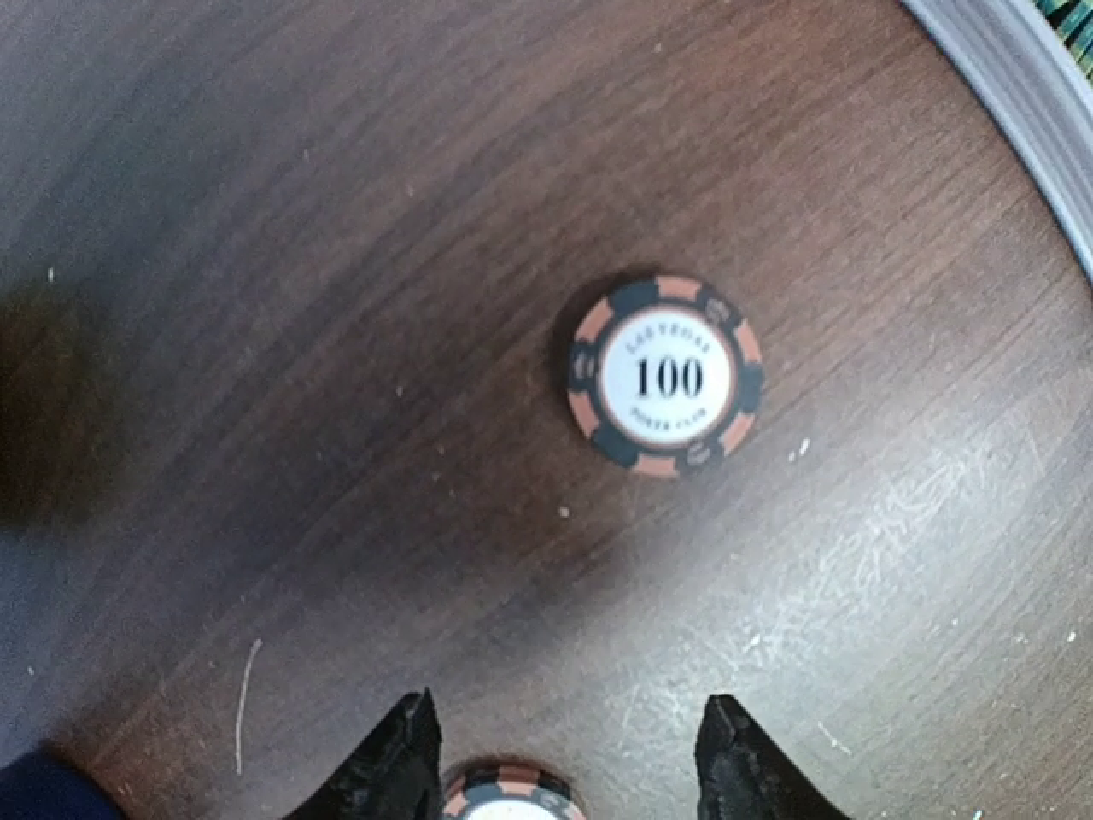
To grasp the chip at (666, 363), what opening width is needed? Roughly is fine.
4 centimeters
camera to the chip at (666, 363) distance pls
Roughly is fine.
11 centimeters
